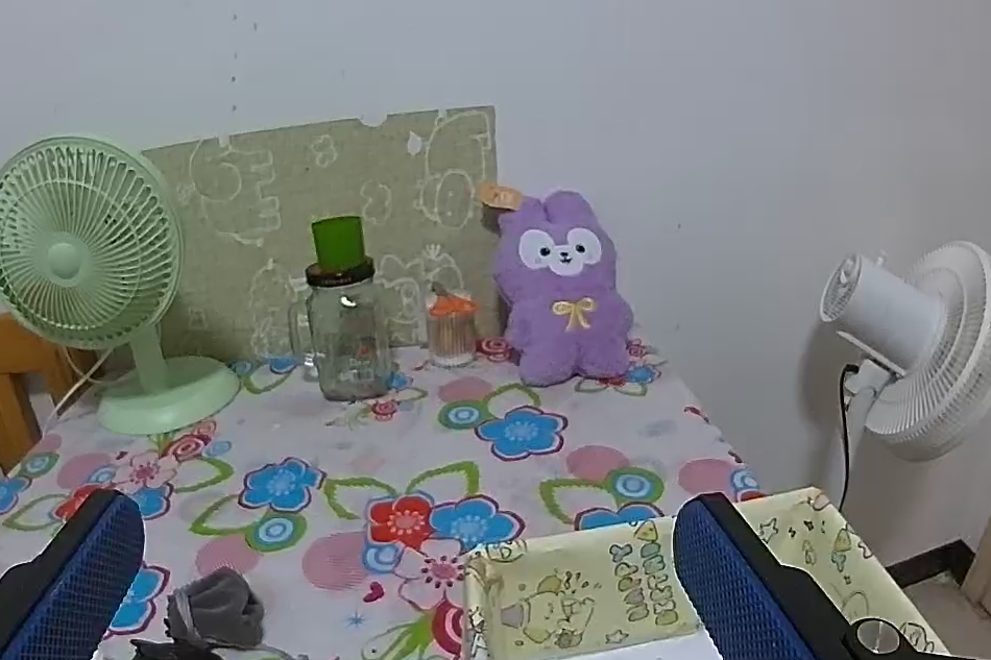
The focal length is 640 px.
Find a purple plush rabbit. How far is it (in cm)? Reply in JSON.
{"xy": [554, 261], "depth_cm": 67.6}
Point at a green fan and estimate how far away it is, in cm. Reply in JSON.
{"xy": [78, 214], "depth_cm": 53.2}
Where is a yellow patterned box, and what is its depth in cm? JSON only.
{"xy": [595, 590], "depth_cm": 29.9}
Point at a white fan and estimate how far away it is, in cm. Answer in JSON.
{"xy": [936, 336], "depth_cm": 58.6}
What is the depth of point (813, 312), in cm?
79.7
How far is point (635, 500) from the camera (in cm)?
46.1
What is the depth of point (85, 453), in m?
0.62
